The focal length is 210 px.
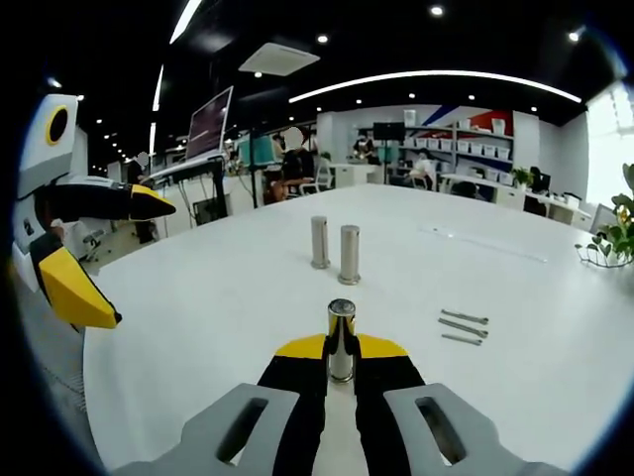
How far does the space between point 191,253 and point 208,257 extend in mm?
51

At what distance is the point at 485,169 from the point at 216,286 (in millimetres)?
5165

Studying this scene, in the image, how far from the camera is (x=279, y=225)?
433 millimetres

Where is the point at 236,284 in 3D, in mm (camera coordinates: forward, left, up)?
(233, 113, -50)

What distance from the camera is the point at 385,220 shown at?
454 mm

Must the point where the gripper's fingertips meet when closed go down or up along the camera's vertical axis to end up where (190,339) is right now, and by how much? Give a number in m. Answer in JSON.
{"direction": "down", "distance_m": 0.026}

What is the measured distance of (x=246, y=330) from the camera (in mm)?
163

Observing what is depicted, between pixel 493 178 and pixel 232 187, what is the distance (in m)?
4.912

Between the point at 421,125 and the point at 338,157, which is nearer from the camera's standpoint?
the point at 421,125

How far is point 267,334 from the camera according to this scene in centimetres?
16.1

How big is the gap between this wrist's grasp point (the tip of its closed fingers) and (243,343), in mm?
83

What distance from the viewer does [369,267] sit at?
26.7 centimetres

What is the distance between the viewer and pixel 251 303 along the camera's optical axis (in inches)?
7.85

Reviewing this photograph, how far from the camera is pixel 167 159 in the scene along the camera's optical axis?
3.403 metres

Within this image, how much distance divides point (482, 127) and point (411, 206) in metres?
5.035

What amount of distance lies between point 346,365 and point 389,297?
108mm

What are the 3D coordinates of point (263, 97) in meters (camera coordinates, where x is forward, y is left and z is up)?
(1.482, 0.600, 1.288)

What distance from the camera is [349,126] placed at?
17.388 feet

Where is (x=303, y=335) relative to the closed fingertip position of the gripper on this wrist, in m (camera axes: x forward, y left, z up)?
(0.037, 0.026, -0.016)

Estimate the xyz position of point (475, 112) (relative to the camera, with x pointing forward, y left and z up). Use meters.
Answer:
(3.400, -3.490, 3.106)

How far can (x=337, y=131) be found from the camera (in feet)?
17.252

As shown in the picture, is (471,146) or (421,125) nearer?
(471,146)

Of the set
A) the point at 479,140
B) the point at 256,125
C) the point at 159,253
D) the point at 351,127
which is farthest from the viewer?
the point at 351,127

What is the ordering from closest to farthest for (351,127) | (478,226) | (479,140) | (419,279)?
(419,279) < (478,226) < (479,140) < (351,127)

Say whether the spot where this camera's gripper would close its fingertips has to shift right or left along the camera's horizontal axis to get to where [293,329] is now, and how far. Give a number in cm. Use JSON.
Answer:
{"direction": "left", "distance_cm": 3.5}

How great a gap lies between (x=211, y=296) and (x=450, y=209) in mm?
643

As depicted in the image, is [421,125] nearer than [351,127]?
Yes
